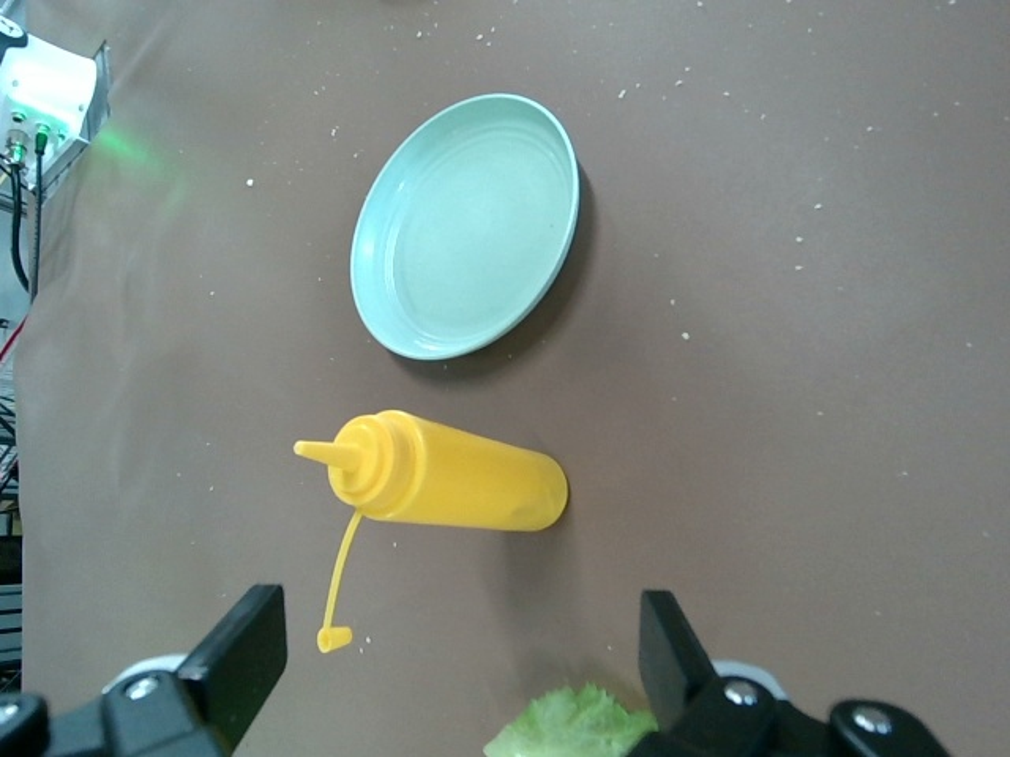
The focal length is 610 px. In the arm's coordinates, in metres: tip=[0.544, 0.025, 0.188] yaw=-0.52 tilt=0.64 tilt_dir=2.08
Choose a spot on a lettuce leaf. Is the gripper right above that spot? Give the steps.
Lettuce leaf: pixel (565, 724)
Going straight down, the gripper lands at: (682, 550)
Gap right in the picture ~ -0.056 m
Gap up in the picture ~ -0.085 m
Picture right, in the arm's axes = (cos(yaw), sin(yaw)) = (cos(-0.52), sin(-0.52)) = (0.868, -0.497)
Picture up, in the arm's axes = (-sin(yaw), cos(yaw)) = (0.497, 0.868)
Move = gap right * picture right + gap up * picture up = -0.056 * (0.868, -0.497) + (-0.085) * (0.497, 0.868) = (-0.091, -0.046) m
Goal = tip + move = (0.544, 0.025) + (-0.091, -0.046) = (0.453, -0.021) m
Distance to move = sqrt((-0.091)**2 + (-0.046)**2) = 0.102 m
Lined up (within 0.02 m)? 0.102 >= 0.02, so no
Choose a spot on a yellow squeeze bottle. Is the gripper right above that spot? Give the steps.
Yellow squeeze bottle: pixel (401, 469)
Going straight down, the gripper lands at: (682, 550)
Gap right in the picture ~ -0.070 m
Gap up in the picture ~ 0.040 m
Picture right, in the arm's axes = (cos(yaw), sin(yaw)) = (cos(-0.52), sin(-0.52)) = (0.868, -0.497)
Picture up, in the arm's axes = (-sin(yaw), cos(yaw)) = (0.497, 0.868)
Move = gap right * picture right + gap up * picture up = -0.070 * (0.868, -0.497) + 0.040 * (0.497, 0.868) = (-0.041, 0.070) m
Goal = tip + move = (0.544, 0.025) + (-0.041, 0.070) = (0.503, 0.095) m
Distance to move = sqrt((-0.041)**2 + 0.070**2) = 0.081 m
Lined up (within 0.02 m)? 0.081 >= 0.02, so no
